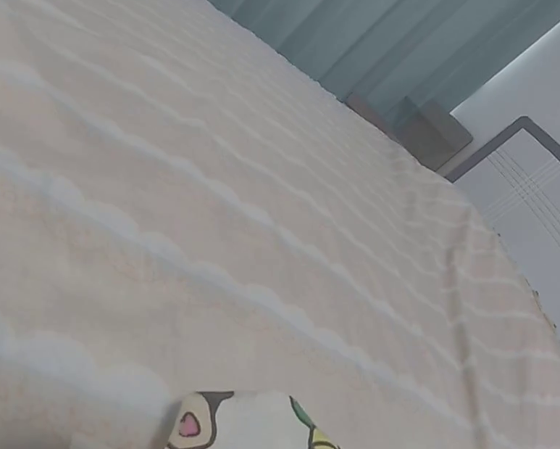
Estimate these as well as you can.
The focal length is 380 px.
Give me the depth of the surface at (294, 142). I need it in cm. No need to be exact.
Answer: Approximately 47 cm
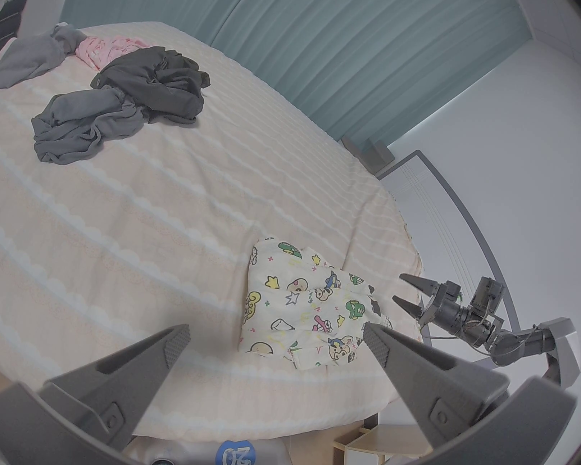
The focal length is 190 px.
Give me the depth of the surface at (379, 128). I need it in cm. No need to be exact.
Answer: Approximately 150 cm
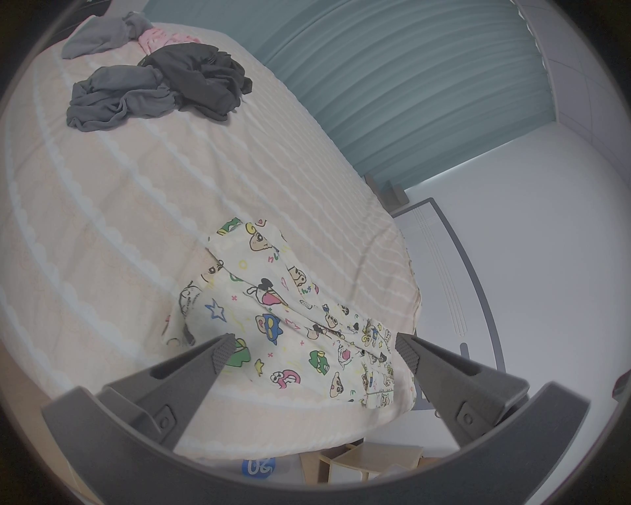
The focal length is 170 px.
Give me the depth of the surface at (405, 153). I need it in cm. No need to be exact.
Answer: Approximately 135 cm
